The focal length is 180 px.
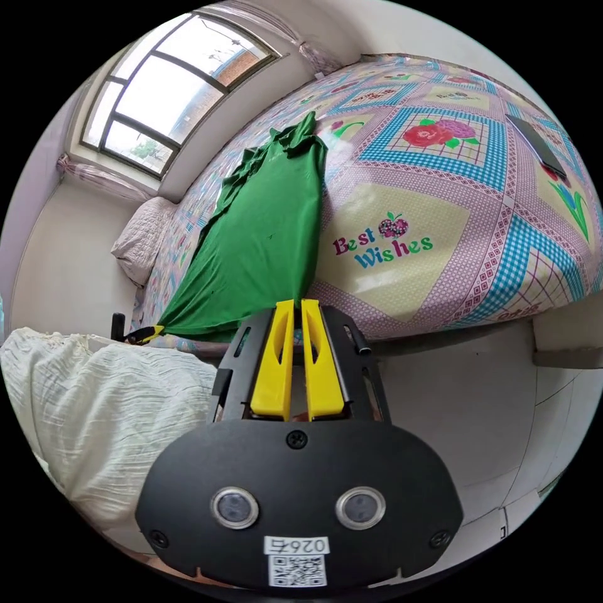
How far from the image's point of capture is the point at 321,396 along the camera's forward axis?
0.063 metres

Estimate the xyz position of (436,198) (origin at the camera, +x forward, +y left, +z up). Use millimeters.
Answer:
(160, -170, 135)

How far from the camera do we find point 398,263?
18.8 centimetres

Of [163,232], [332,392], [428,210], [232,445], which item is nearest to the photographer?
[232,445]

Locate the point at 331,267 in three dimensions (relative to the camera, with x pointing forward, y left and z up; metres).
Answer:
(0.236, -0.039, 0.050)

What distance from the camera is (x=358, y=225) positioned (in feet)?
0.724

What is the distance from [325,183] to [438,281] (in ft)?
0.824

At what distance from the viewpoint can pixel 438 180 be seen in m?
0.158

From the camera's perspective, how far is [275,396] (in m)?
0.063

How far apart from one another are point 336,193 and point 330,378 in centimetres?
28.7

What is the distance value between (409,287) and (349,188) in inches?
7.33

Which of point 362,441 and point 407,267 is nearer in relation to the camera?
point 362,441

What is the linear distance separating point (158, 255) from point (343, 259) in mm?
2122

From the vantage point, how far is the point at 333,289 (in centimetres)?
22.7

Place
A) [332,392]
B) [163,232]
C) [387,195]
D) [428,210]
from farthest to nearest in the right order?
[163,232] → [387,195] → [428,210] → [332,392]

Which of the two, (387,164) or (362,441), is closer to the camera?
(362,441)

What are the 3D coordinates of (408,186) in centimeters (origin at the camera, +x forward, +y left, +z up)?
(18.4, -14.5, 16.2)

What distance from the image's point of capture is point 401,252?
0.188 meters

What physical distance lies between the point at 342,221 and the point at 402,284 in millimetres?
126

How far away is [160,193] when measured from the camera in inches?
63.58

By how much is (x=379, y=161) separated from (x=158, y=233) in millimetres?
2344

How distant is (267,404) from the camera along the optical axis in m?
0.061

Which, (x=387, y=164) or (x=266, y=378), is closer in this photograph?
(x=266, y=378)
